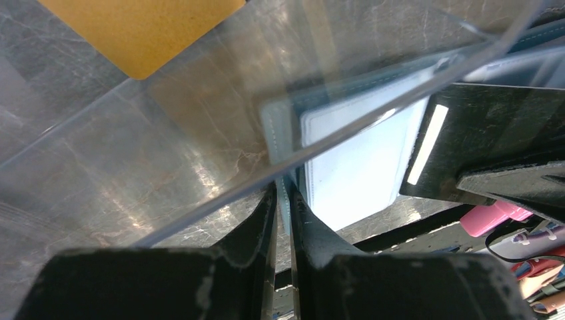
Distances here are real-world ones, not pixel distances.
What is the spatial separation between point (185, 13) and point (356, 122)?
0.268 ft

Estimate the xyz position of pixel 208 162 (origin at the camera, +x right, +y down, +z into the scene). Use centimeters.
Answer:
(-3.4, 0.0, 12.3)

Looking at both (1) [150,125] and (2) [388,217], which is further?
(2) [388,217]

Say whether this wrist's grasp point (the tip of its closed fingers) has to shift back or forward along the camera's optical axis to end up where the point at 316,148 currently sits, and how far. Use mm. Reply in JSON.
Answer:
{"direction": "back", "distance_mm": 19}

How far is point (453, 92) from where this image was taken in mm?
124

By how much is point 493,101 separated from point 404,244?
179 millimetres

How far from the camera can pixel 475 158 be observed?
0.483 feet

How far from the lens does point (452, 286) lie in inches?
1.22

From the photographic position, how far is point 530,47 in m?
0.121

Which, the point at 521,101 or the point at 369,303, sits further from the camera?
the point at 521,101

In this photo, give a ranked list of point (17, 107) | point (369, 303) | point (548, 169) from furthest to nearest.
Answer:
point (548, 169), point (17, 107), point (369, 303)

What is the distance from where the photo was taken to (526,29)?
12.1 cm

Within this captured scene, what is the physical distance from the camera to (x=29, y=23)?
72 millimetres

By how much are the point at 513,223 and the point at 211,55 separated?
0.337m

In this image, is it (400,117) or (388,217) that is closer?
(400,117)

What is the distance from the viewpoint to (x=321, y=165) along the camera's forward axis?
0.450 feet

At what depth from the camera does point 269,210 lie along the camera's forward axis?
112 millimetres

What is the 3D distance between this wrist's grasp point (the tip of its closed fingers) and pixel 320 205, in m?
0.023

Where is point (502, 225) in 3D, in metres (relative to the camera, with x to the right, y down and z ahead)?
(0.221, 0.066, 0.294)

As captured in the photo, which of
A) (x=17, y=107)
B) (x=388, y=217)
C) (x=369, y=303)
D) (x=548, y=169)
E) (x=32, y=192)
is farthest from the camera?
(x=388, y=217)

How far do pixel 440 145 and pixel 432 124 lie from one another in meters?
0.016

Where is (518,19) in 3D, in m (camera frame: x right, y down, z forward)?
(0.095, -0.059, 0.118)

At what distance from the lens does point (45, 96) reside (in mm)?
85

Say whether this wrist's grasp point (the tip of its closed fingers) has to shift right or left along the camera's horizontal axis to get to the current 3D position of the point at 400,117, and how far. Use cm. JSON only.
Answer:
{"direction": "right", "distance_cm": 5.4}

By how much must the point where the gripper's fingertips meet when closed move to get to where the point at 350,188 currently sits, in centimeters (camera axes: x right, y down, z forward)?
(3.6, -0.4, 0.8)

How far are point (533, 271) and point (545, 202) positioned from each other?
50.2 cm
